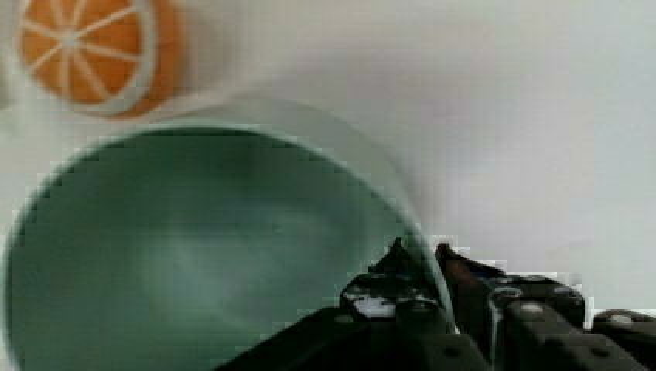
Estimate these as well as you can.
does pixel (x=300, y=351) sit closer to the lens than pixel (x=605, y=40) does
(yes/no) Yes
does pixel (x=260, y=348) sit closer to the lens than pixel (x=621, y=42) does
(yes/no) Yes
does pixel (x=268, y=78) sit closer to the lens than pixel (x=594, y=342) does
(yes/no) No
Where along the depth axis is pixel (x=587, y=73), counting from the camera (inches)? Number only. 8.2
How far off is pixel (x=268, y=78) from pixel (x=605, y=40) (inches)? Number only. 5.8
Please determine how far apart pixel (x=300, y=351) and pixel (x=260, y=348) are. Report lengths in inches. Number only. 0.3
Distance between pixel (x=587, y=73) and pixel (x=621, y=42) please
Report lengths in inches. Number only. 0.7
